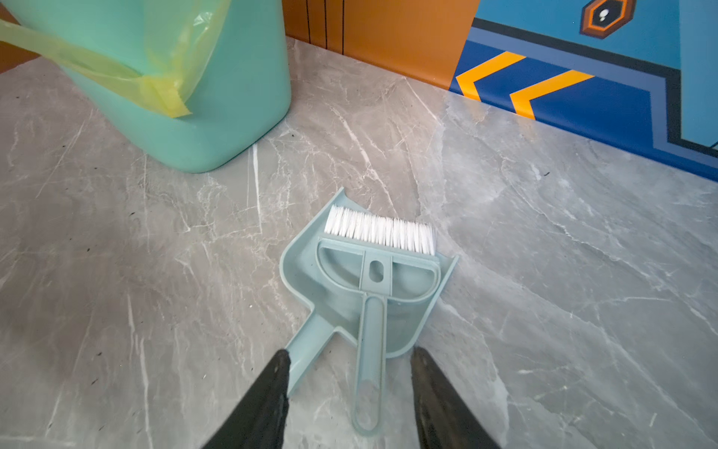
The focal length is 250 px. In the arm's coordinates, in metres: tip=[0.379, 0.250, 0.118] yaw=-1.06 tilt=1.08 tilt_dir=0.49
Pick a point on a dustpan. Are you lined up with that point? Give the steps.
Dustpan: at (303, 272)
Where the gripper would land if lowered vertically: (344, 382)
Error right in the image ≈ -0.037 m
Error up in the image ≈ 0.079 m
Image right, in the arm's axes = (cos(yaw), sin(yaw)) = (cos(-1.06), sin(-1.06)) = (0.489, -0.872)
Image up, in the arm's axes = (-sin(yaw), cos(yaw)) = (0.872, 0.489)
Move = error right * image right + error up * image up = -0.037 * (0.489, -0.872) + 0.079 * (0.872, 0.489) = (0.051, 0.071) m
Goal = tip + move = (0.379, 0.250) + (0.051, 0.071) = (0.430, 0.321) m
Distance to move = sqrt(0.051^2 + 0.071^2) = 0.087 m
Lined up (within 0.02 m)? 0.087 >= 0.02, so no
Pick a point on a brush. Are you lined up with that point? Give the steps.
Brush: at (371, 318)
Where the gripper would land if lowered vertically: (344, 382)
Error right in the image ≈ 0.019 m
Error up in the image ≈ 0.035 m
Image right, in the arm's axes = (cos(yaw), sin(yaw)) = (cos(-1.06), sin(-1.06)) = (0.489, -0.872)
Image up, in the arm's axes = (-sin(yaw), cos(yaw)) = (0.872, 0.489)
Move = error right * image right + error up * image up = 0.019 * (0.489, -0.872) + 0.035 * (0.872, 0.489) = (0.040, 0.001) m
Goal = tip + move = (0.379, 0.250) + (0.040, 0.001) = (0.419, 0.251) m
Distance to move = sqrt(0.040^2 + 0.001^2) = 0.040 m
Lined up (within 0.02 m)? 0.040 >= 0.02, so no
